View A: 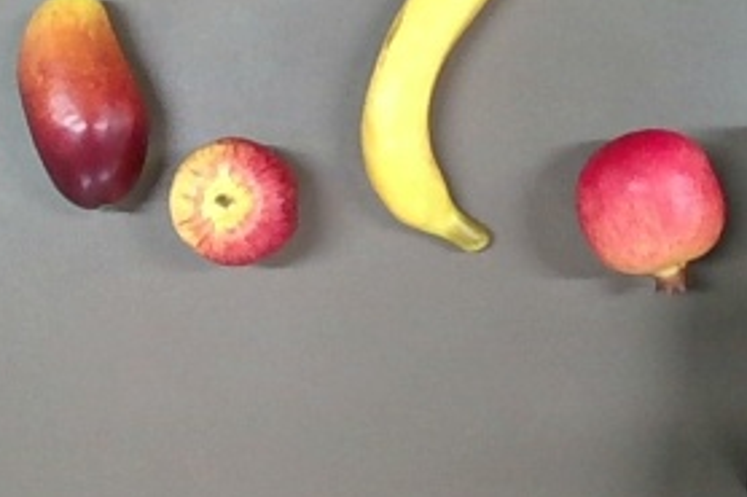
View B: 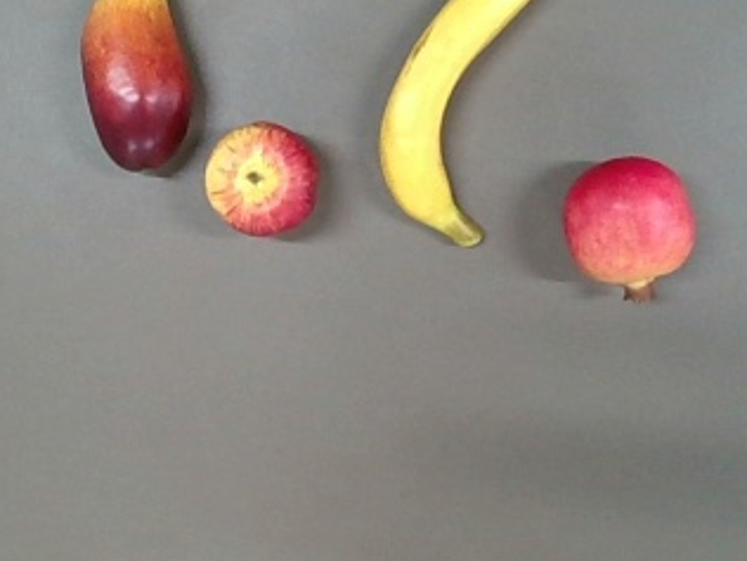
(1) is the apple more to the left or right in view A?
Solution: left
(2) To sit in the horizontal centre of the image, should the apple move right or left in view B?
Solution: right
